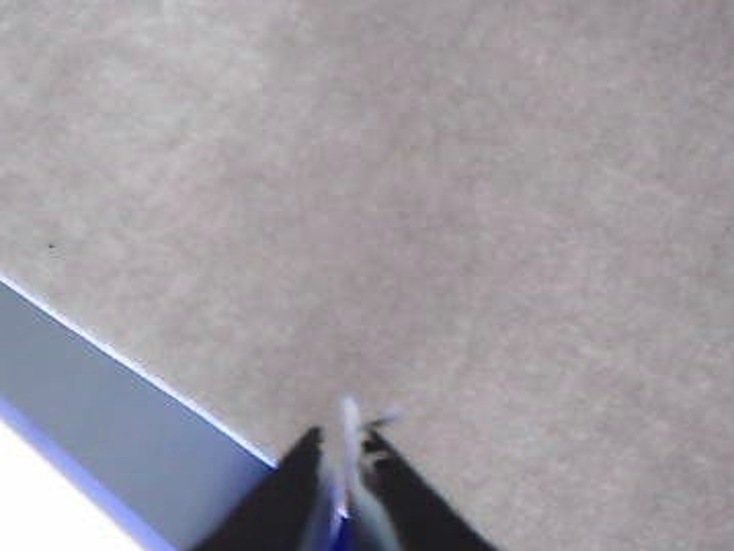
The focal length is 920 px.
Input: For the point at (542, 166) and the point at (80, 166), which is farther from the camera? Reply in plain English.
Output: That would be the point at (80, 166).
Input: what is distance of the point at (269, 91) to the camera
Answer in cm. Reply in plain English.
Output: 35.5 cm.
Input: checking depth order, the point at (115, 74) or the point at (357, 549) nearer the camera? Reply in plain English.
Output: The point at (357, 549) is closer.
Input: Could you estimate how far the point at (685, 201) is from the camera? Answer in cm. Reply in plain English.
Output: It's about 28.3 cm away.
Input: What's the length of the vector from the point at (269, 91) to the point at (115, 74)? Answer in cm. Reply in plain English.
Output: Straight line: 7.7 cm.
Input: From this vantage point, how far off is the point at (474, 547)? Answer in cm. Reply in plain English.
Output: Estimated at 9.6 cm.
